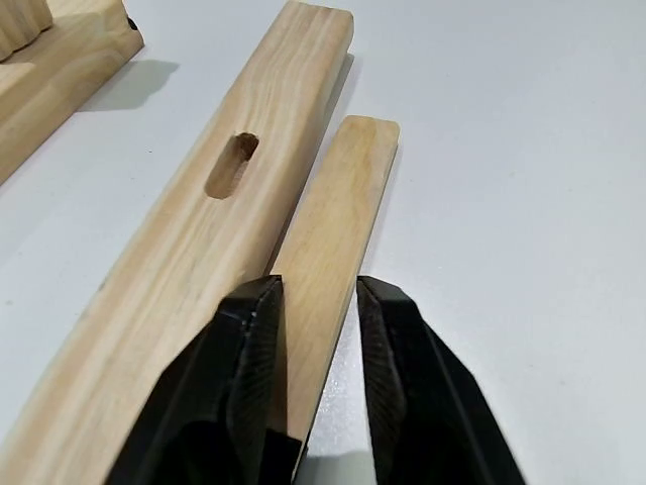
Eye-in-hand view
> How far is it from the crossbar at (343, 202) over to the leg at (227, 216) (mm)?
42
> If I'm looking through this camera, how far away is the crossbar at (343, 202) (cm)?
11.5
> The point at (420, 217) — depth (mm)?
118
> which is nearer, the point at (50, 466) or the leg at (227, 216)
point at (50, 466)
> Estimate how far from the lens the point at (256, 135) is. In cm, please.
11.7
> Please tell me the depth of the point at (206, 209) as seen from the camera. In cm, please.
10.2
